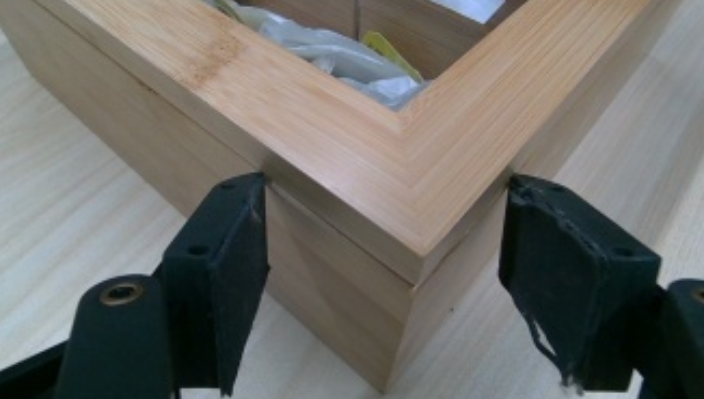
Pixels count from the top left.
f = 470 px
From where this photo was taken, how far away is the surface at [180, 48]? It's about 3.8 in away.
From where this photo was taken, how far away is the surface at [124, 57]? It's about 4.0 in away.
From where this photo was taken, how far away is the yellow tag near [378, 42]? It's about 6.0 in away.
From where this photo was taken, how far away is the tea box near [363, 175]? It's about 3.5 in away.
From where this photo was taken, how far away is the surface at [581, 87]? It's about 4.0 in away.
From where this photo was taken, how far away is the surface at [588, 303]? It's about 2.8 in away.
